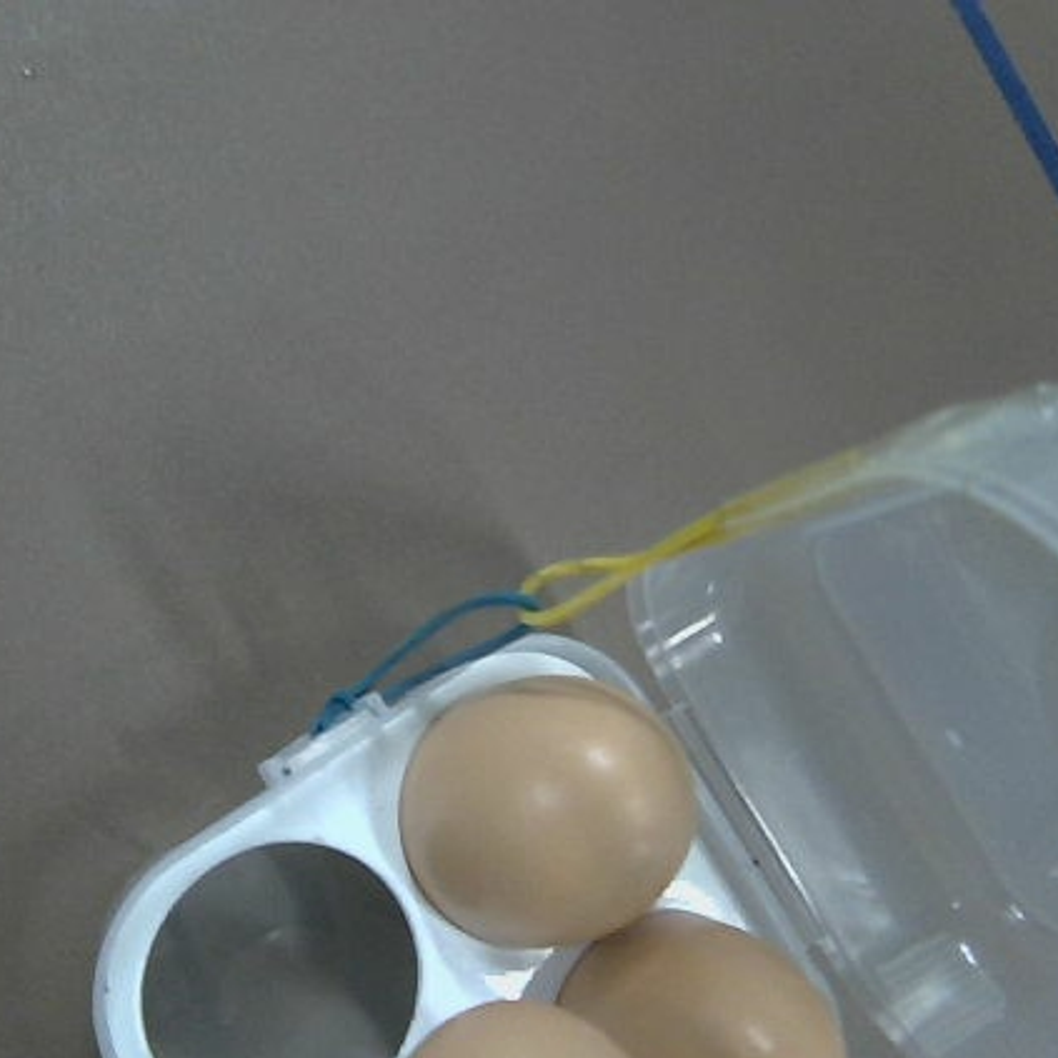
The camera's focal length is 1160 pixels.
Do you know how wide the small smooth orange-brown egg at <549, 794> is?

The real-world width of the small smooth orange-brown egg at <549, 794> is close to 4.5 cm.

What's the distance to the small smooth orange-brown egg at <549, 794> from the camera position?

The small smooth orange-brown egg at <549, 794> sits 17.0 cm from the camera.

